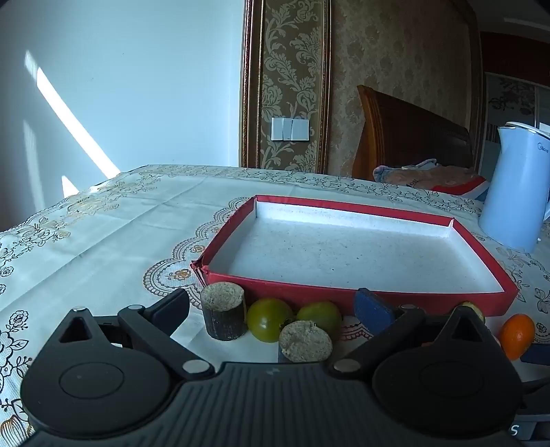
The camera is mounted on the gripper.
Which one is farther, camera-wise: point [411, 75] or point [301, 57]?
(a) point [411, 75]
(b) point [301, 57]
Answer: (a) point [411, 75]
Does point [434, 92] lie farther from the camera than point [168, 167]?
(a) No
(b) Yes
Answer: (b) Yes
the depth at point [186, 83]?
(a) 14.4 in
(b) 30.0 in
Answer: (b) 30.0 in
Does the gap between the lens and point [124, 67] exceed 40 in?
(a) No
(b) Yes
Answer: (a) No
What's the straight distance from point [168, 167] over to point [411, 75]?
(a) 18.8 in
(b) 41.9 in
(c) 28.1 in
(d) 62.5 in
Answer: (d) 62.5 in
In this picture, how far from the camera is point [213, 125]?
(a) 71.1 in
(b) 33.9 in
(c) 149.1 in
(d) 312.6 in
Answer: (b) 33.9 in
